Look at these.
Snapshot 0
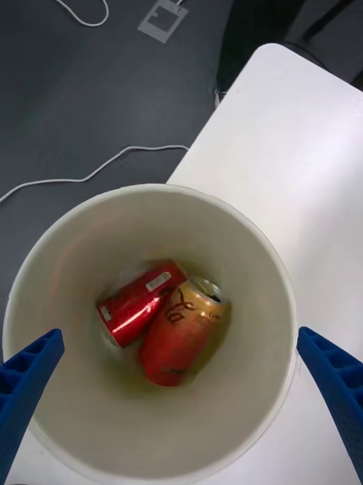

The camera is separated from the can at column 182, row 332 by 347 millimetres.
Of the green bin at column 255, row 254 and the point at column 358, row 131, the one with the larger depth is the point at column 358, row 131.
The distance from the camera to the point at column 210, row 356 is 377 millimetres.
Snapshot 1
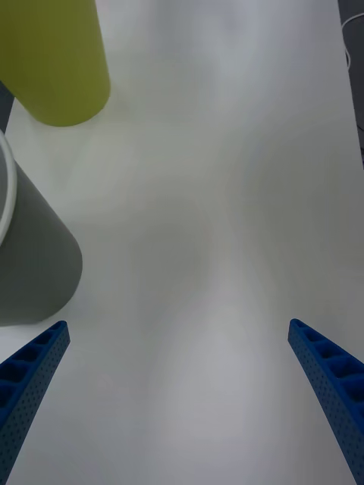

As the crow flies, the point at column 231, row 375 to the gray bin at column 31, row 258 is 285 millimetres.
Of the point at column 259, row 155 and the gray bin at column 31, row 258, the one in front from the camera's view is the gray bin at column 31, row 258.
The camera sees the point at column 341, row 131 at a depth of 505 millimetres.
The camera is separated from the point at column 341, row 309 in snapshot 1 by 415 millimetres.
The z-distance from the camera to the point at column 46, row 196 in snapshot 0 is 1285 millimetres.
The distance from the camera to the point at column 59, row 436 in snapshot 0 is 199 millimetres.
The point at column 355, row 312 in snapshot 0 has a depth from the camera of 479 millimetres.
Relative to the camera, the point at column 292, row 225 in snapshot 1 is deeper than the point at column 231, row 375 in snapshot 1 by 63 millimetres.
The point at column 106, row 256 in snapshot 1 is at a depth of 445 millimetres.
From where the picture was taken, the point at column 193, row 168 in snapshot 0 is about 510 millimetres away.
